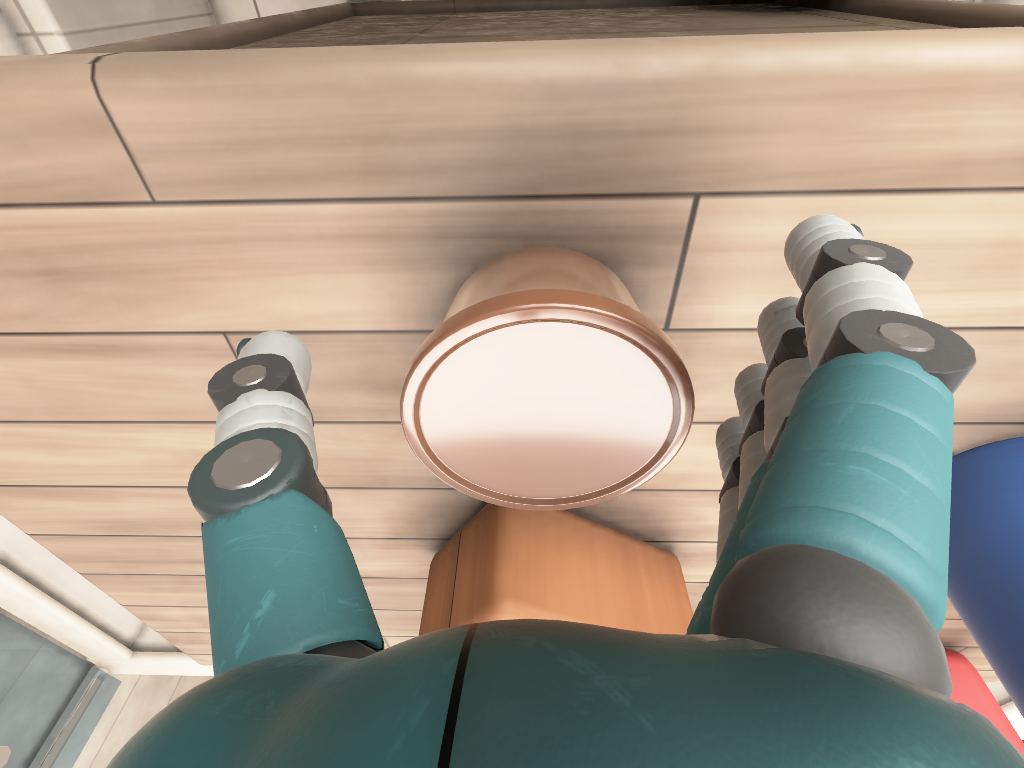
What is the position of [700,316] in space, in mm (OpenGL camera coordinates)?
(83, 30, -205)

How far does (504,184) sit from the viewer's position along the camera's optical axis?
170mm

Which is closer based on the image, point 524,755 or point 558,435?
point 524,755

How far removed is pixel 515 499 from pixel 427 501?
122 millimetres

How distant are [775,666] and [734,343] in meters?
0.201

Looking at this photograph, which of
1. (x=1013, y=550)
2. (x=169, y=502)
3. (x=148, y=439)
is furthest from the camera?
(x=169, y=502)

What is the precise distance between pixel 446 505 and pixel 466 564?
0.136 feet

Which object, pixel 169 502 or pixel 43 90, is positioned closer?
pixel 43 90

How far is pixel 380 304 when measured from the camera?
20.5 centimetres

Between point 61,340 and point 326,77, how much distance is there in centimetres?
18.9

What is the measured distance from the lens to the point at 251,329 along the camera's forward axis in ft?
0.709

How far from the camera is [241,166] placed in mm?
168

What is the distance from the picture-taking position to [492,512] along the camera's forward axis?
0.280 metres

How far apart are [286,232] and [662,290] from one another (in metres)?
0.154

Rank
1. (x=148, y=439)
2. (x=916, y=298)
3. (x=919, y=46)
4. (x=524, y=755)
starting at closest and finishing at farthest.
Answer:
(x=524, y=755)
(x=919, y=46)
(x=916, y=298)
(x=148, y=439)

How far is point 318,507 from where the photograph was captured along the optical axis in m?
0.093

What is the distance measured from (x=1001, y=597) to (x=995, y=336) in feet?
0.407

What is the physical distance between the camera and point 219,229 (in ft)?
0.605

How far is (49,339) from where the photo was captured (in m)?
0.223

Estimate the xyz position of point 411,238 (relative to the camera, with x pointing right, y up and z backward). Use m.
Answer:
(-0.040, 0.058, -0.185)

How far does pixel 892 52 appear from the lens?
14.3cm

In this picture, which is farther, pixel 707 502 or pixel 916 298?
pixel 707 502

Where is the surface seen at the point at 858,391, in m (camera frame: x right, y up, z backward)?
(0.046, -0.001, -0.062)
